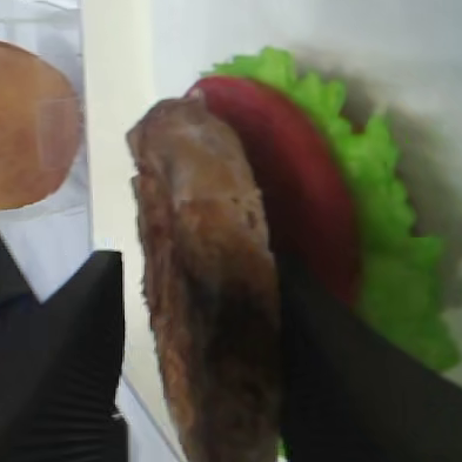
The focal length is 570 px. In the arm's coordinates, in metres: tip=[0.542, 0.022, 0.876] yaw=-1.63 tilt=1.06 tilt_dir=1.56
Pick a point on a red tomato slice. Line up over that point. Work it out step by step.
Red tomato slice: pixel (294, 180)
Where the gripper would land: (288, 252)
Gap right in the picture ≈ -0.002 m
Gap up in the picture ≈ 0.017 m
Picture right, in the arm's axes = (cos(yaw), sin(yaw)) = (cos(-1.63), sin(-1.63)) = (-0.059, -0.998)
Picture up, in the arm's axes = (-sin(yaw), cos(yaw)) = (0.998, -0.059)
Move = gap right * picture right + gap up * picture up = -0.002 * (-0.059, -0.998) + 0.017 * (0.998, -0.059) = (0.017, 0.001) m
New position = tip + move = (0.542, 0.022) + (0.017, 0.001) = (0.559, 0.023) m
Distance to move = sqrt(0.017^2 + 0.001^2) = 0.017 m
Lined up already (within 0.02 m)? 0.017 < 0.02, so yes
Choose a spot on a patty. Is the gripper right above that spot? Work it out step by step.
Patty: pixel (203, 286)
Where the gripper would land: (288, 252)
Gap right in the picture ≈ 0.013 m (measured in the arm's xy plane; from this camera angle, the point appears left of the landing spot)
Gap up in the picture ≈ 0.010 m (measured in the arm's xy plane; from this camera angle, the point appears below the landing spot)
Picture right, in the arm's axes = (cos(yaw), sin(yaw)) = (cos(-1.63), sin(-1.63)) = (-0.059, -0.998)
Picture up, in the arm's axes = (-sin(yaw), cos(yaw)) = (0.998, -0.059)
Move = gap right * picture right + gap up * picture up = 0.013 * (-0.059, -0.998) + 0.010 * (0.998, -0.059) = (0.009, -0.014) m
New position = tip + move = (0.542, 0.022) + (0.009, -0.014) = (0.551, 0.008) m
Distance to move = sqrt(0.009^2 + (-0.014)^2) = 0.017 m
Lined up (within 0.02 m)? 0.017 < 0.02, so yes
